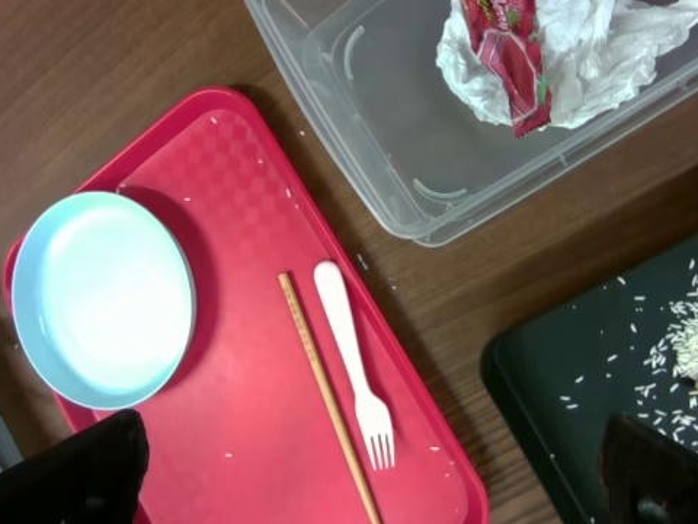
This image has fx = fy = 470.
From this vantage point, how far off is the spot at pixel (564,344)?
The camera is 32.2 centimeters from the spot at pixel (564,344).
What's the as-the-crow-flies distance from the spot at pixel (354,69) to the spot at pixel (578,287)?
That's roughly 22.9 centimeters.
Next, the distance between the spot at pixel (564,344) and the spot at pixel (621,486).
roughly 25.8 centimeters
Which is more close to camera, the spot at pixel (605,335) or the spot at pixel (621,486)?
Looks like the spot at pixel (621,486).
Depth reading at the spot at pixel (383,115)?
About 35.3 centimeters from the camera.
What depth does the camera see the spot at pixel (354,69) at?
35.7 centimeters, roughly.
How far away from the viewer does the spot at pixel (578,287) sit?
Approximately 32.1 centimeters.
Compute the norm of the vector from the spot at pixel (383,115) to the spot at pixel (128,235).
Around 24.1 centimeters.
